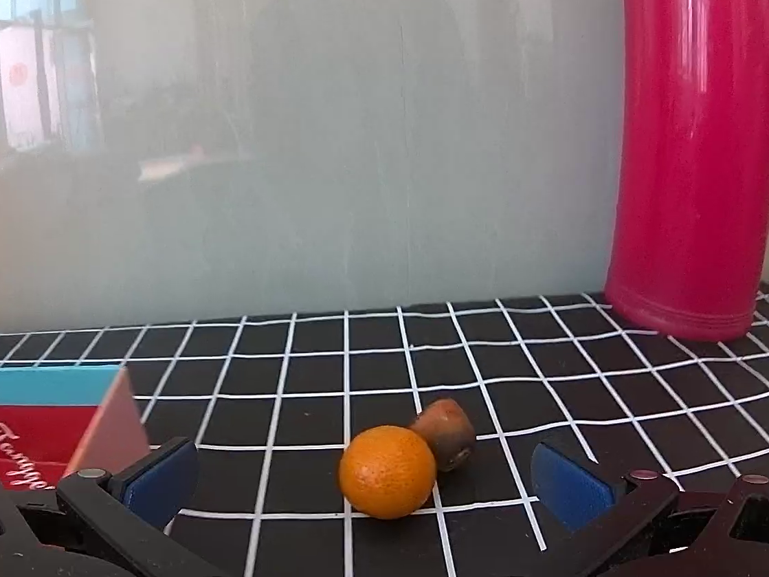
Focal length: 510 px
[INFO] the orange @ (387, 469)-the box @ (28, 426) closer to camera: orange
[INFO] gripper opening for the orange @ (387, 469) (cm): 4
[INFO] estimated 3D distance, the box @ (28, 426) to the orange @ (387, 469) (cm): 18
